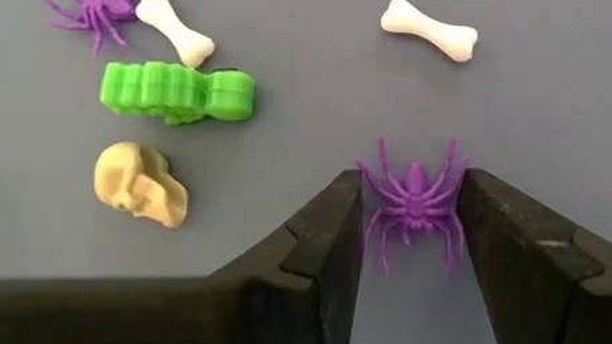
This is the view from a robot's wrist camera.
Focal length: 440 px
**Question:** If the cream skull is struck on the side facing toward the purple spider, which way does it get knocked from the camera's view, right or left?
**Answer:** left

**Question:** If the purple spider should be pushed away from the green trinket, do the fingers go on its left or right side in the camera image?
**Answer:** left

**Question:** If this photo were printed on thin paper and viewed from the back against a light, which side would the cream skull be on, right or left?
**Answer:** right

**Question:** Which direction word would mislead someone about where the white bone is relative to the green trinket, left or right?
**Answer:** left

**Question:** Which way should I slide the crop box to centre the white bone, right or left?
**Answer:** right

